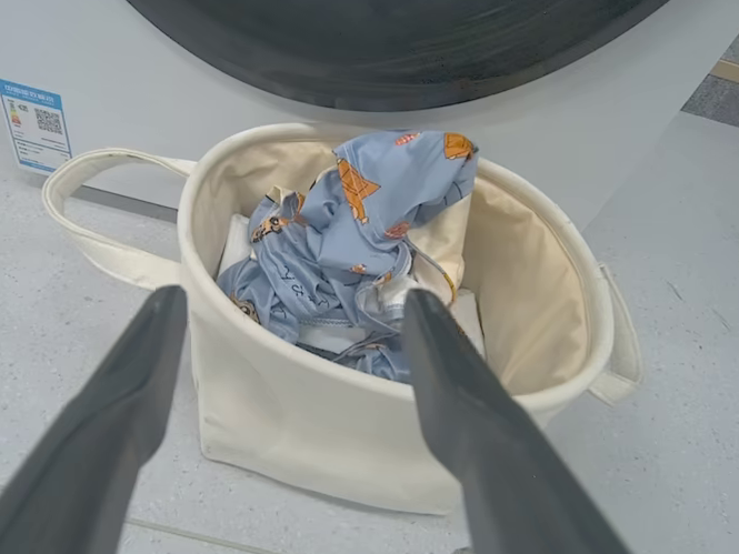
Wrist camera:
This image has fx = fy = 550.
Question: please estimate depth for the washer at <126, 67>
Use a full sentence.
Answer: From where the picture was taken, the washer at <126, 67> is about 0.473 metres away.

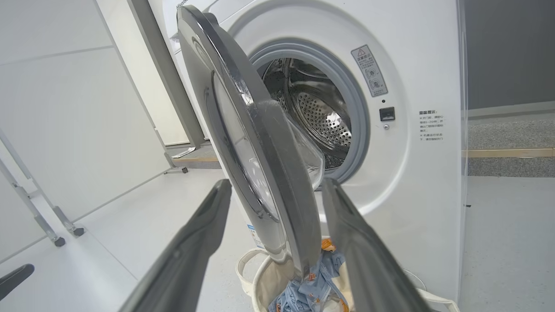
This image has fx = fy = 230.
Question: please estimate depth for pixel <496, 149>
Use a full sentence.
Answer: From where the picture was taken, pixel <496, 149> is about 0.818 metres away.

